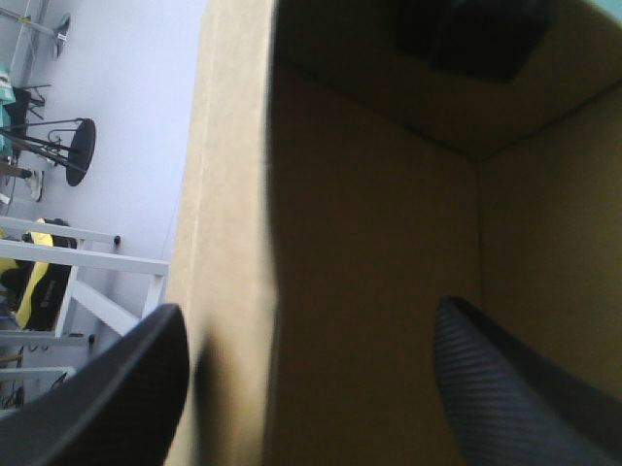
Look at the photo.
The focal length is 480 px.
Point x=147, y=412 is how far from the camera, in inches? 3.7 inches.
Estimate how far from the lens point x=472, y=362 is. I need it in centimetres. 9.6 centimetres.
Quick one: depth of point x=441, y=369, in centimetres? 11.4 centimetres.
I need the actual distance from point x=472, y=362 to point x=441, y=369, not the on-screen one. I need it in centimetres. 2.0 centimetres.
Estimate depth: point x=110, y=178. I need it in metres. 3.329 metres.
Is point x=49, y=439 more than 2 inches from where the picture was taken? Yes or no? Yes.
